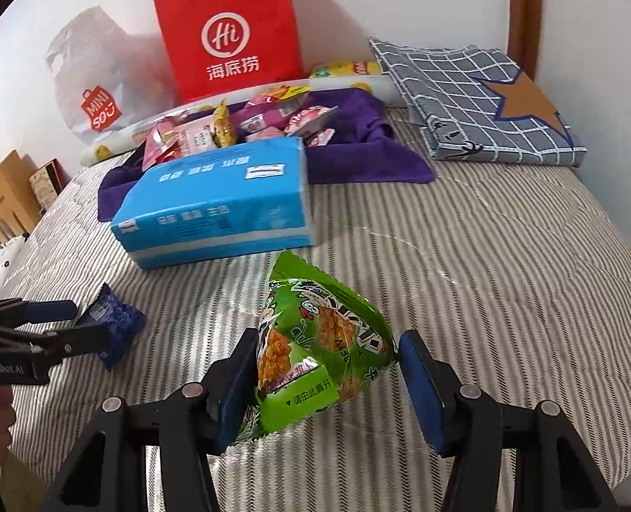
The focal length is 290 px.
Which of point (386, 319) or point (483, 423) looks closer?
point (483, 423)

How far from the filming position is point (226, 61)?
391 millimetres

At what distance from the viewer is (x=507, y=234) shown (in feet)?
0.665

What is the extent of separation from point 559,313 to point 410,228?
0.450 feet

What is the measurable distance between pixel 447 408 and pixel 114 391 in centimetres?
20.6

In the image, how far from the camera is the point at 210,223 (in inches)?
7.46

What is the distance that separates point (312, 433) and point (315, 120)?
11.04 inches

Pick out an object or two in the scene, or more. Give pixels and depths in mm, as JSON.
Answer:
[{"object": "green snack bag", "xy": [320, 350], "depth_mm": 88}, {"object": "folded checked cloth", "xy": [474, 103], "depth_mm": 318}]

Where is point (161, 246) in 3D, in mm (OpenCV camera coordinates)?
(-121, -8, 202)

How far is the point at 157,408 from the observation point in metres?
0.065

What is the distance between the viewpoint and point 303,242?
0.685 ft

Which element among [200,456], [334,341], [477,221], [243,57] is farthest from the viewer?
[243,57]

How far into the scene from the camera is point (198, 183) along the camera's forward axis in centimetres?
19.1

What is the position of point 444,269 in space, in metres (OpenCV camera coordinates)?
(0.090, 0.009, 0.187)

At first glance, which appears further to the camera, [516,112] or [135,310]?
[516,112]

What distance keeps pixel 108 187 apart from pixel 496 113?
20.52 inches

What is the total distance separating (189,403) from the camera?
2.55 inches

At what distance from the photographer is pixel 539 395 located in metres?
0.116
